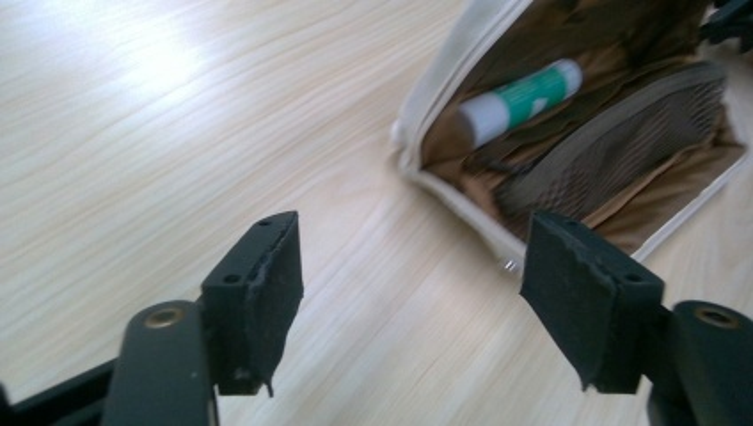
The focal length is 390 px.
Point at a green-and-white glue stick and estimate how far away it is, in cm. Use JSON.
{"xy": [510, 103], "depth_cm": 20.9}
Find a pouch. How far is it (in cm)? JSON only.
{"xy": [620, 160], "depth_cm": 20.3}
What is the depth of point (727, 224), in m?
0.224
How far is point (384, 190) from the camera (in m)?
0.207
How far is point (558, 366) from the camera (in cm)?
17.1
